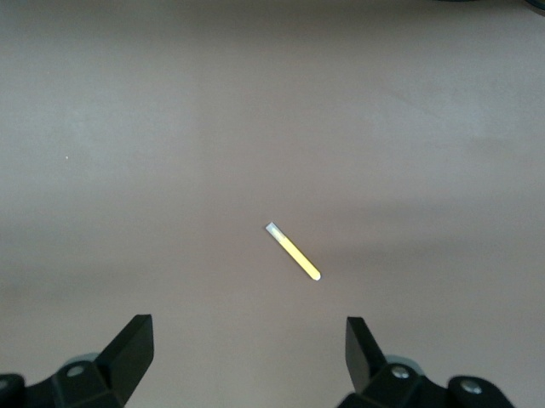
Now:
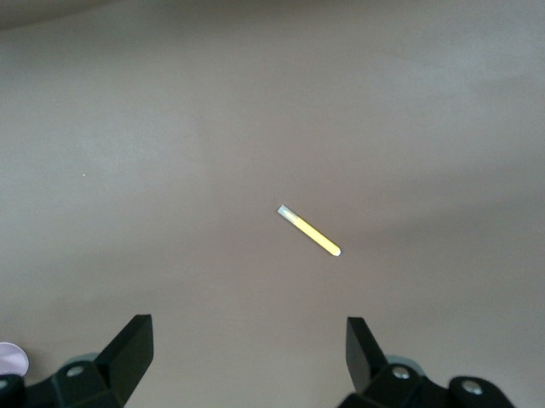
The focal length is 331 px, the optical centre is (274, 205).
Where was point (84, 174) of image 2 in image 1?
[67, 157]
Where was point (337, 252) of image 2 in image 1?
[317, 277]
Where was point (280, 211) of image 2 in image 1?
[268, 228]
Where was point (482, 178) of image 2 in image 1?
[460, 226]
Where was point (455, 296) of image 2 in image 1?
[419, 333]
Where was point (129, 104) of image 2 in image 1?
[131, 93]
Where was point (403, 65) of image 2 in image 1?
[407, 109]
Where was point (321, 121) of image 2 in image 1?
[323, 147]
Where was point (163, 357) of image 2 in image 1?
hidden
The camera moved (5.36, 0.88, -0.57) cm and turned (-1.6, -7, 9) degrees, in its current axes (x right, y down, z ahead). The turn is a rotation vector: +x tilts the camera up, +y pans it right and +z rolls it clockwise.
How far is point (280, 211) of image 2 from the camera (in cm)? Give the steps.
In image 1: (268, 228)
Lens distortion: small
Corrected for the turn = (268, 228) rotated by (1.6, 7, -9) degrees = (311, 216)
Parallax in x = 311 - 280 = 31 px
Pixels from centre = 311 - 274 = 37 px
Depth = (focal length × move right - pixels from centre × move ahead) / parallax = (331 × 5.36 - 37 × (-0.57)) / 31 = (1774.16 - (-21.09)) / 31 = 1795.25 / 31 = 57.9 cm
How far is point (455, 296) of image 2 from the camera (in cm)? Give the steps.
In image 1: (419, 333)
Lens distortion: small
Corrected for the turn = (419, 333) rotated by (1.6, 7, -9) degrees = (487, 302)
Parallax in x = 487 - 455 = 32 px
Pixels from centre = 487 - 274 = 213 px
Depth = (focal length × move right - pixels from centre × move ahead) / parallax = (331 × 5.36 - 213 × (-0.57)) / 32 = (1774.16 - (-121.41)) / 32 = 1895.57 / 32 = 59.2 cm
